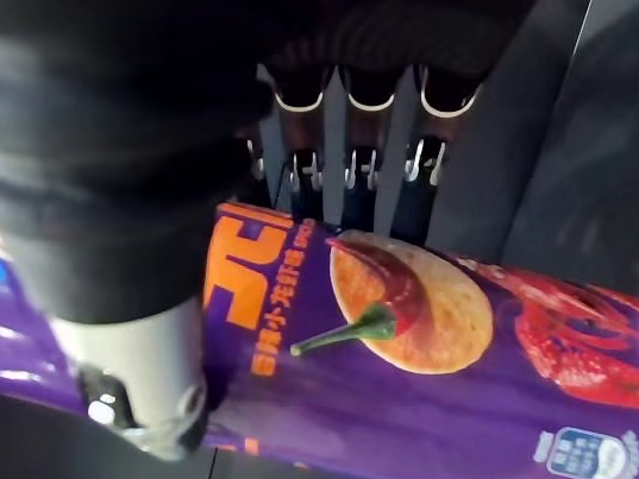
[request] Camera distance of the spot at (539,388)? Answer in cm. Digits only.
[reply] 8.7
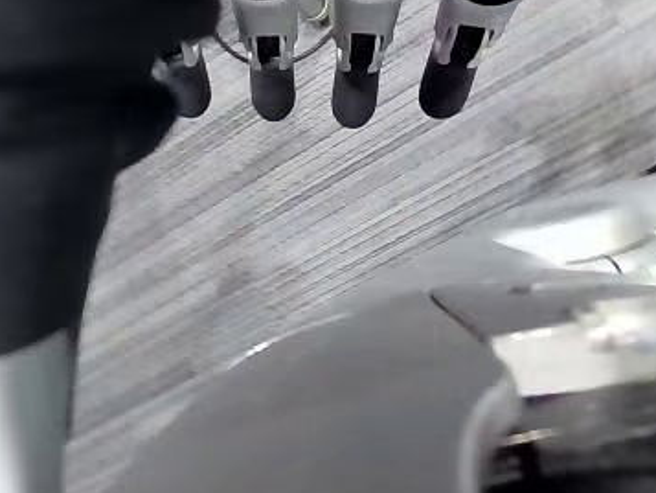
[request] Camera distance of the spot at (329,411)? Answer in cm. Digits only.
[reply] 9.9
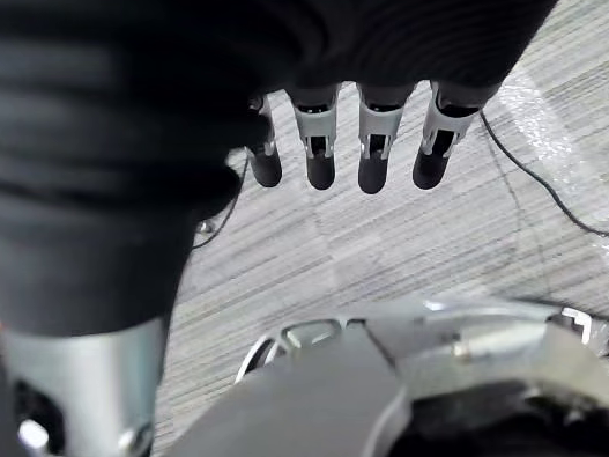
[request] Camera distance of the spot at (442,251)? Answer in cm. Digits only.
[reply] 57.8
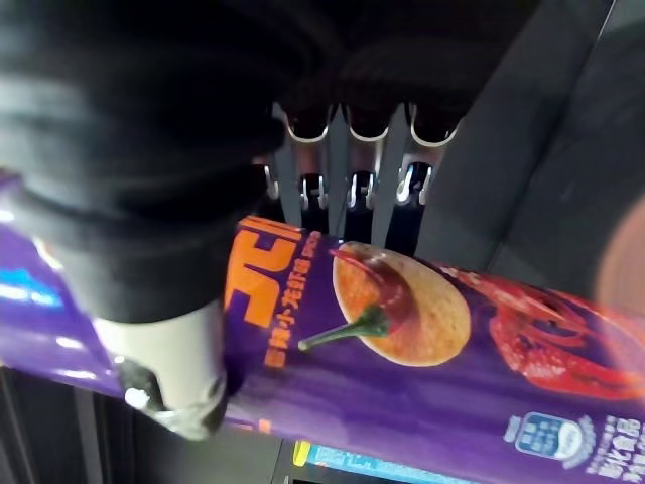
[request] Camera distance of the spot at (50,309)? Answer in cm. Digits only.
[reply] 8.4
